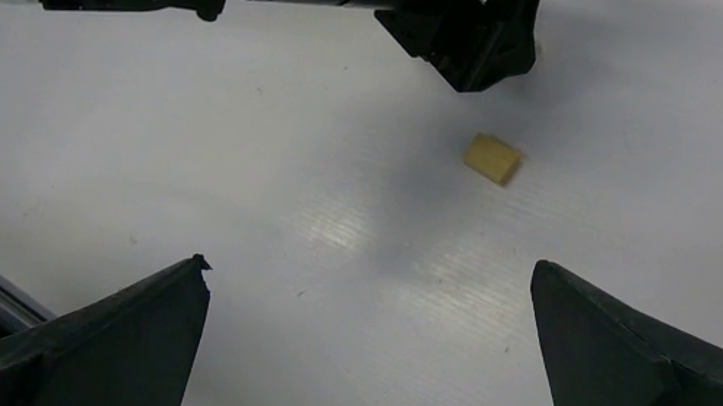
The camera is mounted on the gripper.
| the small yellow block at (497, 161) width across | 3.3 cm |
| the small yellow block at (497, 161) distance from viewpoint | 36.7 cm |
